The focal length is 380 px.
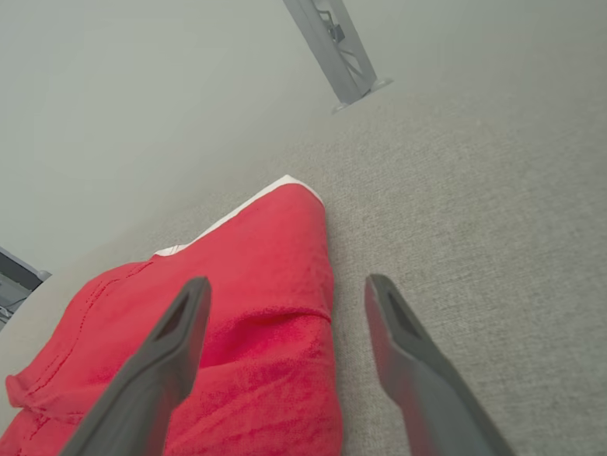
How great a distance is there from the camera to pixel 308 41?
2.016ft

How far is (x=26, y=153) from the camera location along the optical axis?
0.78 metres

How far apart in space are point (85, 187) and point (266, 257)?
808 mm

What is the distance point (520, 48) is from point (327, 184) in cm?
15.3

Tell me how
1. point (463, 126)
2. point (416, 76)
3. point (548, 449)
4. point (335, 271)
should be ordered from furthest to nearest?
point (416, 76)
point (463, 126)
point (335, 271)
point (548, 449)

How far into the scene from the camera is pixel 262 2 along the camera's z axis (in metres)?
0.58

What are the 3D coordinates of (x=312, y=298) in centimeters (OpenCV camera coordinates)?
(0.4, 3.0, 16.3)

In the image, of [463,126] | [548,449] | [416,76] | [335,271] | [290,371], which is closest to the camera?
[548,449]

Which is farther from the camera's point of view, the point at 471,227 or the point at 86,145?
the point at 86,145

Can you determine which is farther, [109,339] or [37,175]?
[37,175]

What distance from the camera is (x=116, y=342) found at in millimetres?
175

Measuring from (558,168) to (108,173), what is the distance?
82.5cm

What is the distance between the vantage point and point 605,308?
0.13 metres

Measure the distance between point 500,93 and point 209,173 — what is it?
2.082 feet

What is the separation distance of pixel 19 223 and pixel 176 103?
580 millimetres

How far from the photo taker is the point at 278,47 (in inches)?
24.48

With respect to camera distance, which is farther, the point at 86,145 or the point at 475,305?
the point at 86,145

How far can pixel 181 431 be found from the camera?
0.12 meters

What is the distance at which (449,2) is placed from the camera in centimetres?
57.4

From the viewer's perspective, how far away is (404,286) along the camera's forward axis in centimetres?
17.4

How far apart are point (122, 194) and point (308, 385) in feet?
2.71

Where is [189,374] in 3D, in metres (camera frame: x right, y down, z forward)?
(-0.025, 0.032, 0.081)

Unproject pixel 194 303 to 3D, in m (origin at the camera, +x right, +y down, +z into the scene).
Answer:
(-0.027, 0.018, 0.092)
